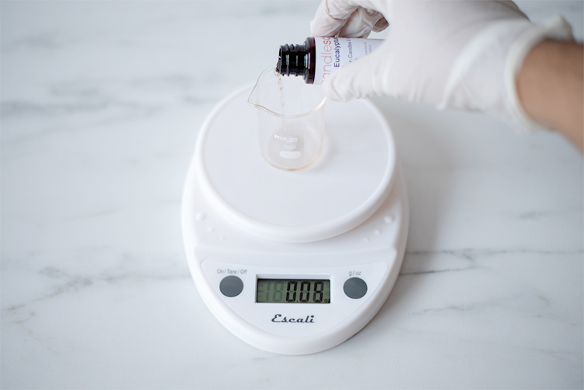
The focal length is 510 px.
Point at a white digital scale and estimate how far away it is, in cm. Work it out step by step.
Position in the image: (295, 229)
Opposite edges: (286, 352), (329, 101)
Size in the image = sqrt((329 - 286)^2 + (352 - 101)^2) = 255 px
Actual size: about 16.5 cm
Depth = focal length * actual size / size in the image = 510 * 16.5 / 255 = 33.0 cm
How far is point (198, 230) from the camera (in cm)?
33.5
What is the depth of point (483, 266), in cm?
34.8
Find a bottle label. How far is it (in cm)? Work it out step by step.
Position in the image: (339, 53)
Opposite edges: (315, 63), (381, 39)
Size in the image = sqrt((381 - 315)^2 + (63 - 39)^2) = 70 px
Actual size: about 4.2 cm
Depth = focal length * actual size / size in the image = 510 * 4.2 / 70 = 30.6 cm
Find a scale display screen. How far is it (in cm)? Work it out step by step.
Position in the image: (293, 291)
Opposite edges: (256, 291), (329, 291)
Size in the image = 329 - 256 = 73 px
Actual size: about 4.7 cm
Depth = focal length * actual size / size in the image = 510 * 4.7 / 73 = 32.8 cm
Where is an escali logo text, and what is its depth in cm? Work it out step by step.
Position in the image: (293, 320)
Opposite edges: (271, 319), (313, 320)
Size in the image = sqrt((313 - 271)^2 + (320 - 319)^2) = 42 px
Actual size: about 2.6 cm
Depth = focal length * actual size / size in the image = 510 * 2.6 / 42 = 31.6 cm
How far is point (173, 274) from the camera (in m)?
0.347
